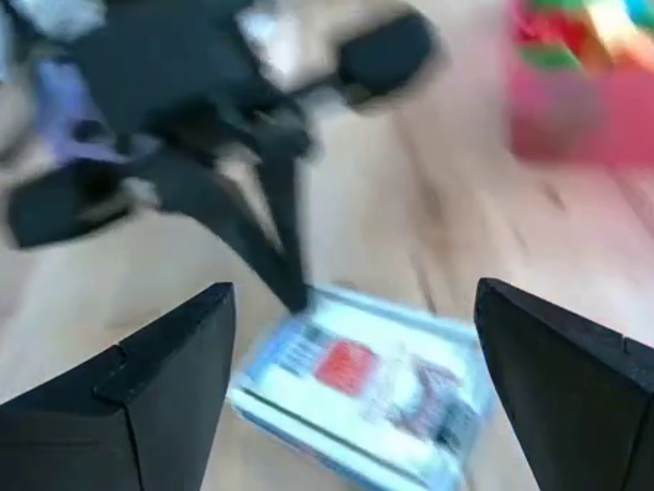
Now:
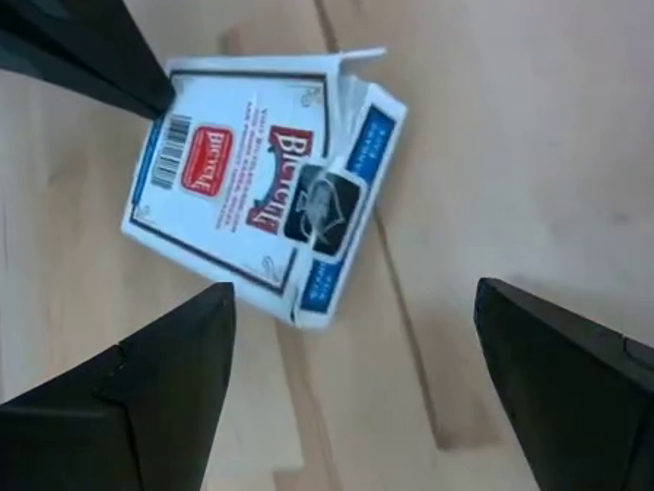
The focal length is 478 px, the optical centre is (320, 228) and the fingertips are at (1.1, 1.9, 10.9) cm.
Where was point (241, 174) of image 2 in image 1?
[387, 389]
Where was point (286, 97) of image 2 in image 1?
[437, 346]
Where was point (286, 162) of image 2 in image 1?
[435, 393]
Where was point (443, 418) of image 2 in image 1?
out of view
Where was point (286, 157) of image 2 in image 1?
[435, 388]
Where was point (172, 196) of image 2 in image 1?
[303, 384]
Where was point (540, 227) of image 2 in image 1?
out of view
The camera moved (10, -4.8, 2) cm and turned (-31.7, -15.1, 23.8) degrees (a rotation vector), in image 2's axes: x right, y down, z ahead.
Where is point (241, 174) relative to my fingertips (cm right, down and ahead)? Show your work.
In image 1: (387, 389)
Lens distortion: small
Without the rotation = (387, 389) rotated by (31.7, 15.1, -23.8) degrees = (530, 52)
Disparity in x = 530 − 241 = 289 px
Pixels from centre = 530 − 320 = 210 px
Depth = (focal length × move right − pixels from centre × move ahead) ÷ disparity = (478 × 10 − 210 × 2) ÷ 289 = (4780 − 420) ÷ 289 = 4360 ÷ 289 = 15.1 cm
Right of the camera = (x − centre x) × depth ÷ focal length = (241 − 320) × 15.1 ÷ 478 = -2.5 cm
Down from the camera = (y − centre y) × depth ÷ focal length = (174 − 228) × 15.1 ÷ 478 = -1.7 cm
From the fingertips = (right, down, depth) − fingertips = (-2.5, -1.7, 15.1) − (1.1, 1.9, 10.9) = (-3.6, -3.6, 4.2) cm
If I closed now, would that point be between the fingertips? no
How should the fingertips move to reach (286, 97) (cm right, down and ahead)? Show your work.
In image 1: (437, 346)
Lens distortion: small
Without the rotation = (437, 346) rotated by (31.7, 15.1, -23.8) degrees = (578, -21)
Disparity in x = 578 − 286 = 292 px
Pixels from centre = 578 − 320 = 258 px
Depth = (focal length × move right − pixels from centre × move ahead) ÷ disparity = (478 × 10 − 258 × 2) ÷ 292 = (4780 − 516) ÷ 292 = 4264 ÷ 292 = 14.6 cm
Right of the camera = (x − centre x) × depth ÷ focal length = (286 − 320) × 14.6 ÷ 478 = -1.0 cm
Down from the camera = (y − centre y) × depth ÷ focal length = (97 − 228) × 14.6 ÷ 478 = -4.0 cm
From the fingertips = (right, down, depth) − fingertips = (-1.0, -4.0, 14.6) − (1.1, 1.9, 10.9) = (-2.1, -5.9, 3.7) cm
If I closed now, would that point be between the fingertips? no
